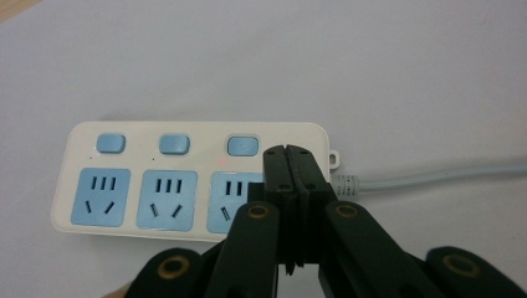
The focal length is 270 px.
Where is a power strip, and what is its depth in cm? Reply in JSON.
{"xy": [155, 176], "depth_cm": 16.0}
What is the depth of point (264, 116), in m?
0.197
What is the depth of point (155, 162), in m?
0.163
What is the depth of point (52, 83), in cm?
22.3
